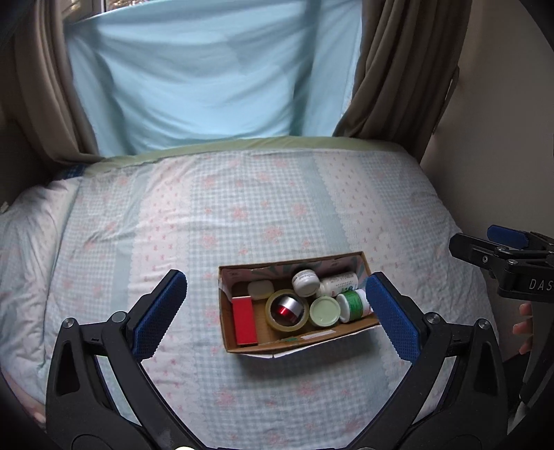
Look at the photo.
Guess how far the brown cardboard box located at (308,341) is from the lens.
about 33.4 centimeters

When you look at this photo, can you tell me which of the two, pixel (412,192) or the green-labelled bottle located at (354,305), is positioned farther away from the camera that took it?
pixel (412,192)

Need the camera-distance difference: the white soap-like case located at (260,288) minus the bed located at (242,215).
about -13.2 centimeters

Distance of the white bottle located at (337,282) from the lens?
about 45.2 centimeters

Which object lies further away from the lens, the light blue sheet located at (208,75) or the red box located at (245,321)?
the light blue sheet

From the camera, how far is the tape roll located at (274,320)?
about 40.3 centimeters

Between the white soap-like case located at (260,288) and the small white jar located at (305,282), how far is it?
about 11.2 centimeters

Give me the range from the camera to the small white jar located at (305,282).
about 41.5 centimeters

